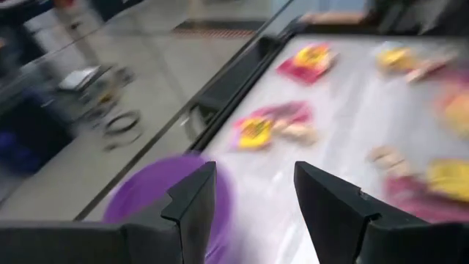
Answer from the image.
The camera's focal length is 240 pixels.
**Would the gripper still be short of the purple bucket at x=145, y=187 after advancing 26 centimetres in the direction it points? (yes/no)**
No.

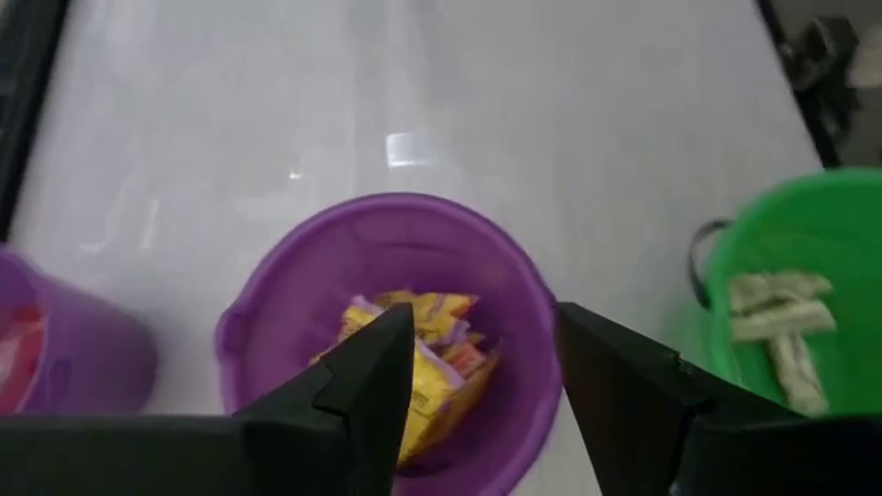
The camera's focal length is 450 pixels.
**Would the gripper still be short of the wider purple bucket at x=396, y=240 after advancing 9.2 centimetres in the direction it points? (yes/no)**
Yes.

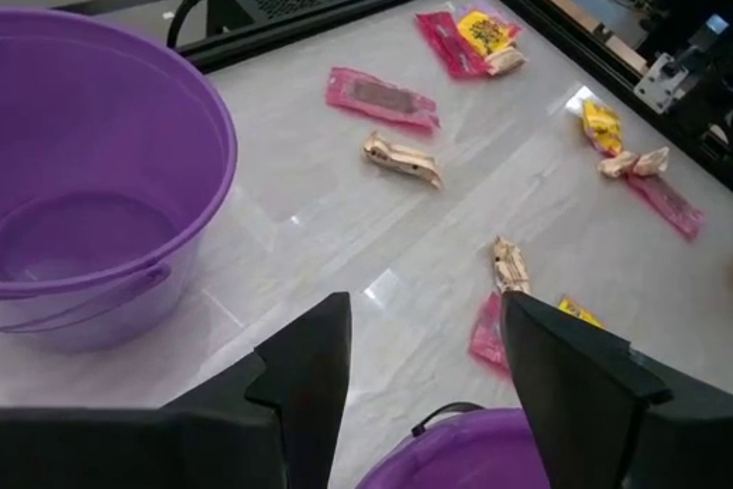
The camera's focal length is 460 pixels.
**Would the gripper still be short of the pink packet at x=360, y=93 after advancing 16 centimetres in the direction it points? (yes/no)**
Yes.

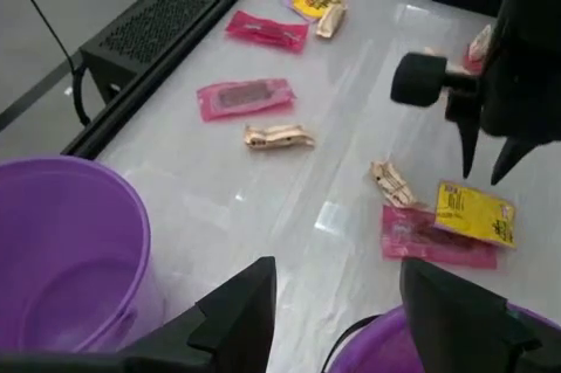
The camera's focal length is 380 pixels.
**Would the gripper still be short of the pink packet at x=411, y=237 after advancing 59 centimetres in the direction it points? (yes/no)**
No.

